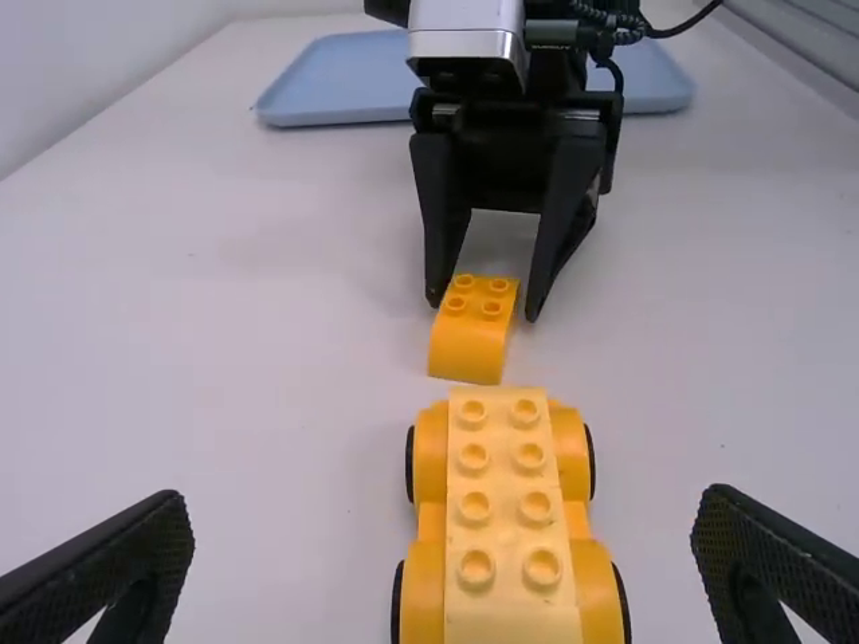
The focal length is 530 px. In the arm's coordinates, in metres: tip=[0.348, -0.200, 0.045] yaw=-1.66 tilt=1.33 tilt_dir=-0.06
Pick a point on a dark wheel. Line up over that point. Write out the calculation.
Dark wheel: pixel (397, 576)
Spot straight below the gripper: (465, 611)
Offset right in the image ≈ -0.020 m
Offset up in the image ≈ 0.016 m
Image right, in the arm's axes = (cos(yaw), sin(yaw)) = (cos(-1.66), sin(-1.66)) = (-0.089, -0.996)
Image up, in the arm's axes = (-sin(yaw), cos(yaw)) = (0.996, -0.089)
Move = offset right · image right + offset up · image up = -0.020 · (-0.089, -0.996) + 0.016 · (0.996, -0.089) = (0.018, 0.018) m
New position = tip + move = (0.348, -0.200) + (0.018, 0.018) = (0.366, -0.182) m
Length of the move = √(0.018² + 0.018²) = 0.025 m
Lined up before moving (within 0.02 m)? 0.025 ≥ 0.02, so no
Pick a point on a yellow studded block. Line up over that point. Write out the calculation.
Yellow studded block: pixel (470, 336)
Spot straight below the gripper: (465, 611)
Offset right in the image ≈ 0.005 m
Offset up in the image ≈ 0.116 m
Image right, in the arm's axes = (cos(yaw), sin(yaw)) = (cos(-1.66), sin(-1.66)) = (-0.089, -0.996)
Image up, in the arm's axes = (-sin(yaw), cos(yaw)) = (0.996, -0.089)
Move = offset right · image right + offset up · image up = 0.005 · (-0.089, -0.996) + 0.116 · (0.996, -0.089) = (0.115, -0.015) m
New position = tip + move = (0.348, -0.200) + (0.115, -0.015) = (0.463, -0.215) m
Length of the move = √(0.115² + (-0.015)²) = 0.116 m
Lined up before moving (within 0.02 m)? 0.116 ≥ 0.02, so no
